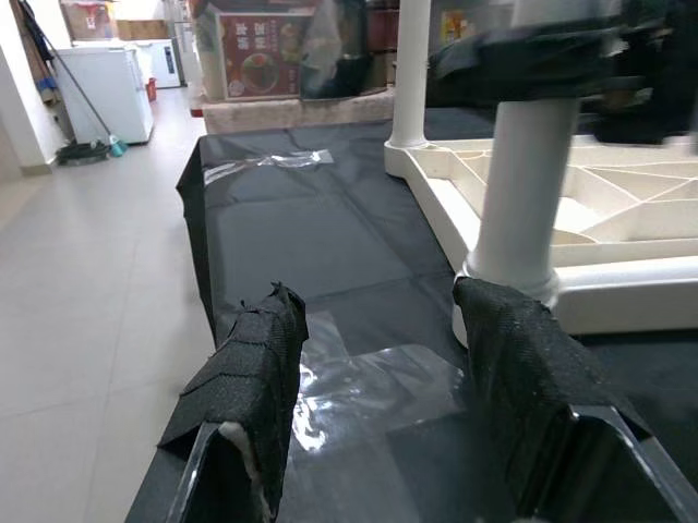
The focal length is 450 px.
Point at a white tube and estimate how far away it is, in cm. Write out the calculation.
Location: (412, 32)
Edge pixels: (396, 73), (426, 74)
Size in pixels = √((426 − 396)² + (74 − 73)²) = 30 px
Physical size ≈ 3.2 cm
Distance = focal length × physical size ÷ size in pixels = 450 × 3.2 ÷ 30 = 48.0 cm
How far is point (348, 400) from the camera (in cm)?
21.8
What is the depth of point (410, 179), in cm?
48.2
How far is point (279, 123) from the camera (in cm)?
111.3
